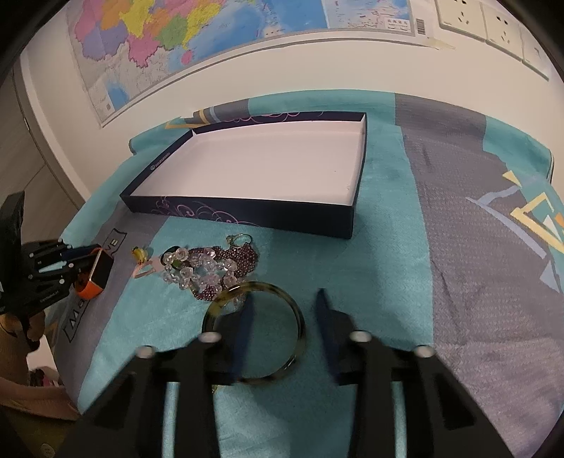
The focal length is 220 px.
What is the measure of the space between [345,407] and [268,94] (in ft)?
1.429

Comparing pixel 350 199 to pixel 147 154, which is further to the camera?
pixel 147 154

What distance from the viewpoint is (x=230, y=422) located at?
0.089 meters

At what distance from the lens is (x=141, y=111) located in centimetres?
41.6

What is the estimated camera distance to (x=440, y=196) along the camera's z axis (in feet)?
0.514

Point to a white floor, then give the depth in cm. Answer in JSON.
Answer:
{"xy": [264, 166], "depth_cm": 23.6}

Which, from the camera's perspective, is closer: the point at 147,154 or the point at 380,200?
the point at 380,200

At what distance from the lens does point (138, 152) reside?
0.486m

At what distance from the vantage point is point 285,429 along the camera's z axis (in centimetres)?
8.3

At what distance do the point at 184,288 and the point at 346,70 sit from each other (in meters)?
0.371

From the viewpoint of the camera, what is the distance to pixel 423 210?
0.153m

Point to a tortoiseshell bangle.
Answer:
(257, 331)

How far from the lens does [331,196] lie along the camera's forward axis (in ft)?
0.602

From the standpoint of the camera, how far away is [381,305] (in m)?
0.116

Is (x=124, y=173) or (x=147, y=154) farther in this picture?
(x=147, y=154)

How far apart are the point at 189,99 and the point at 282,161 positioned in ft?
1.104

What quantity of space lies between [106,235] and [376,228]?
13.43 inches

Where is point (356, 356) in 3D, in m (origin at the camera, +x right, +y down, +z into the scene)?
(0.027, 0.042, 0.069)

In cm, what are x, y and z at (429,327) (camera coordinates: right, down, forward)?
(8.6, 4.9, 9.8)
